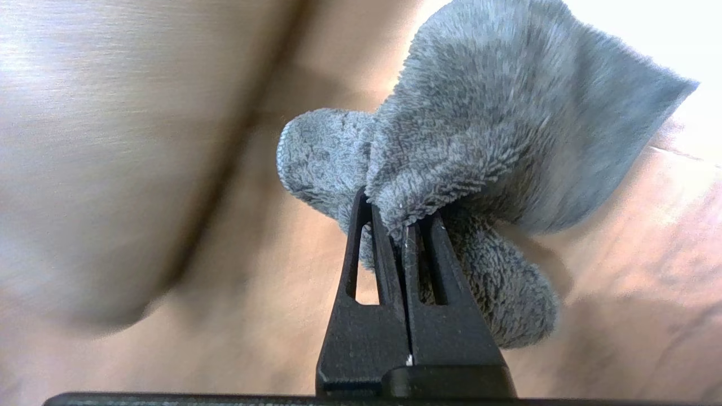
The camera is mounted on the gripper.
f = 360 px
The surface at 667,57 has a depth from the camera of 15.8cm.
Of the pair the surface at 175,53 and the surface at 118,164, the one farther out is the surface at 118,164.
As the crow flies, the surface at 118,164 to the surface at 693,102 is 35.2cm.
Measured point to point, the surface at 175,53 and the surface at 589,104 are 24.3cm apart.
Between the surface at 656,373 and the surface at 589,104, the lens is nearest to the surface at 589,104.
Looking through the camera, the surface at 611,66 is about 14.6cm away.
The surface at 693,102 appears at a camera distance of 15.8cm.
